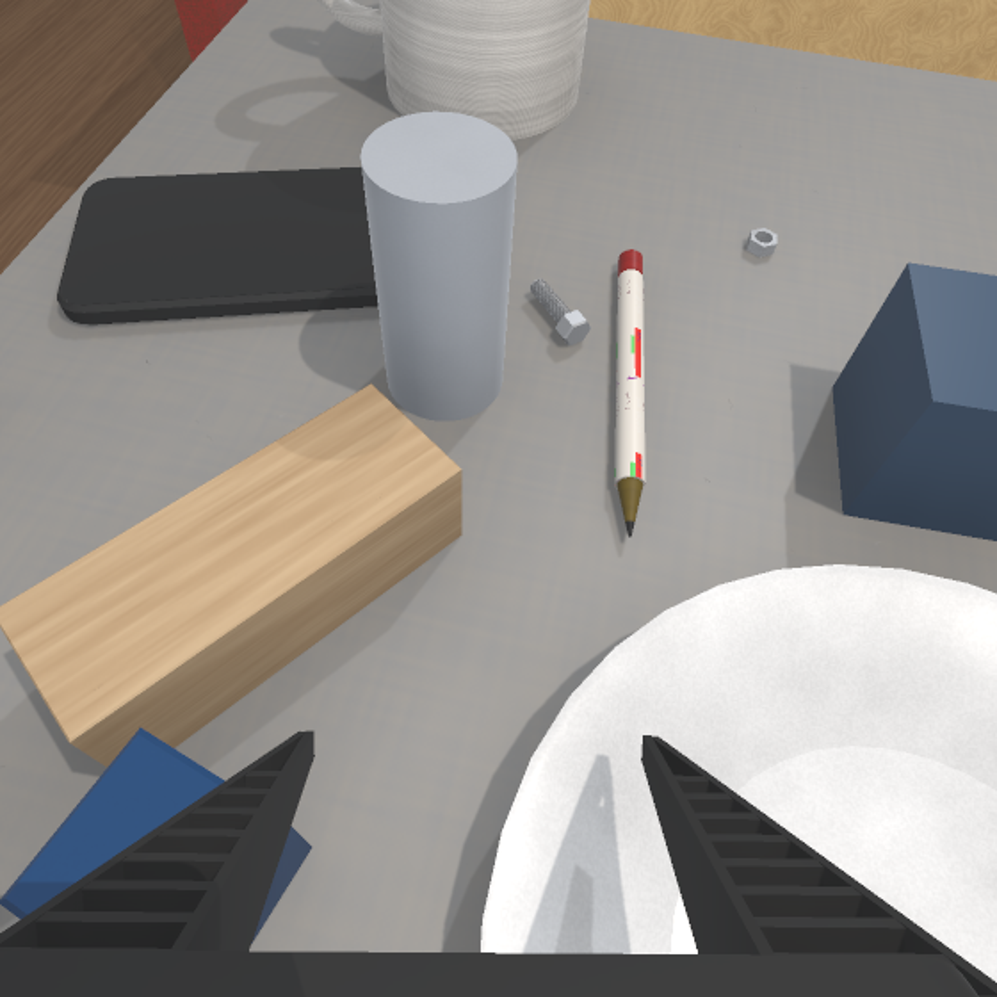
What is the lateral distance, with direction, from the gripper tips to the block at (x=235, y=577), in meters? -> Left: 0.053 meters
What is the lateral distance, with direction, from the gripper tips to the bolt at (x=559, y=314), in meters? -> Right: 0.026 meters
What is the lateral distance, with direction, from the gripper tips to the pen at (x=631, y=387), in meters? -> Right: 0.046 meters
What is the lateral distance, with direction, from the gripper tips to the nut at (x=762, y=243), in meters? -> Right: 0.103 meters
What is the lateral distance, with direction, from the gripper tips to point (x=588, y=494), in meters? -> Right: 0.031 meters
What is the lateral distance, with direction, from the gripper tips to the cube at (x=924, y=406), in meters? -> Right: 0.106 meters
